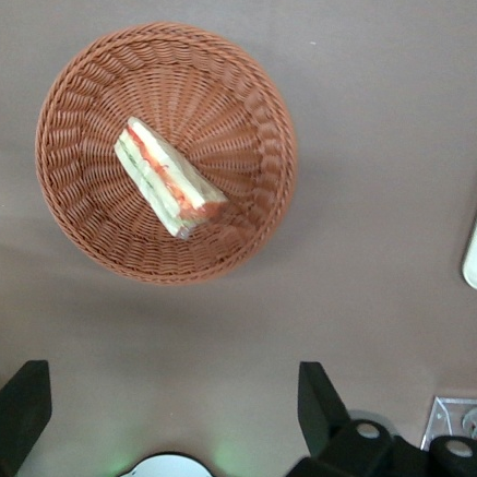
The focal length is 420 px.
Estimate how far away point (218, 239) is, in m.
0.537
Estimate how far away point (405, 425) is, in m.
0.653
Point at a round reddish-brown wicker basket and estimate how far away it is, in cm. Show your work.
Position in the image: (176, 76)
Edge pixels: (72, 60), (259, 247)
Apparent size = sqrt((259 - 72)**2 + (247 - 60)**2) = 264 px
Physical size ~ 28.8 cm
Depth = focal length * physical size / apparent size = 420 * 28.8 / 264 = 45.8 cm
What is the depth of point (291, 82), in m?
0.489
